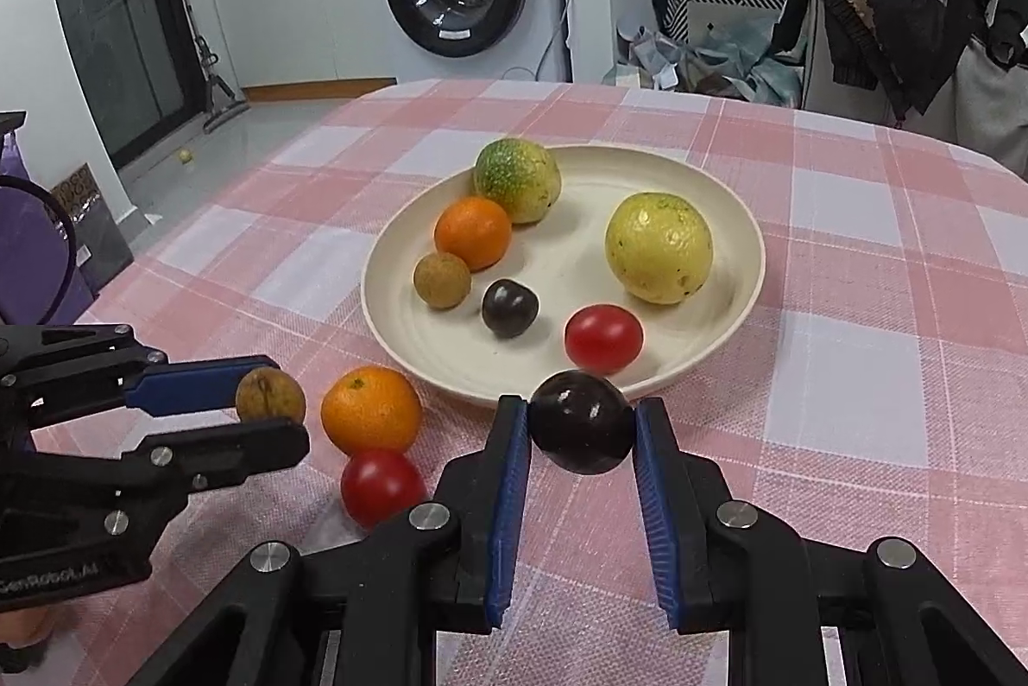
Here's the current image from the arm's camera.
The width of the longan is 2.7 centimetres.
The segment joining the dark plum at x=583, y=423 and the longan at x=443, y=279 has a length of 14.6 centimetres.
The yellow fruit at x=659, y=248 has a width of 4.5 centimetres.
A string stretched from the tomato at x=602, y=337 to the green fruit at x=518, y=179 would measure 11.0 centimetres.
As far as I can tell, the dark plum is 9.9 centimetres from the camera.
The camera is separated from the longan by 22.8 centimetres.
